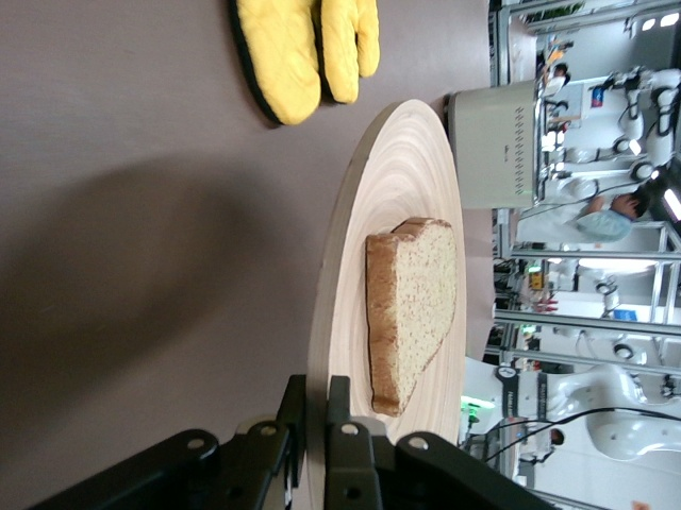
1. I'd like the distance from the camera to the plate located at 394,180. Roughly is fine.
10 inches
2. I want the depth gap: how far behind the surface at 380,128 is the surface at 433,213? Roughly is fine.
4 inches
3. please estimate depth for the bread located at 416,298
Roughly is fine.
10 inches
